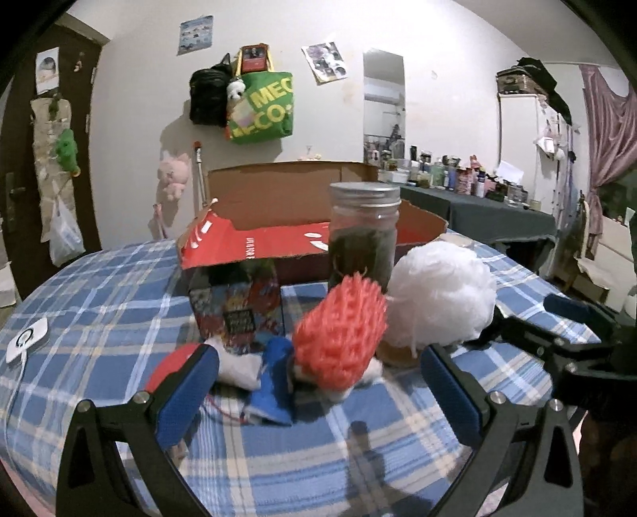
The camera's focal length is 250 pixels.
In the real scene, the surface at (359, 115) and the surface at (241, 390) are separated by 1509 millimetres, point to point.
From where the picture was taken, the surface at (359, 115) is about 1209 millimetres away.
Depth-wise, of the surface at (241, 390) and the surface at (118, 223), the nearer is the surface at (241, 390).
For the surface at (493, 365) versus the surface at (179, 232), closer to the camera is the surface at (493, 365).
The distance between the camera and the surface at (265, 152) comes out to 1204 millimetres.
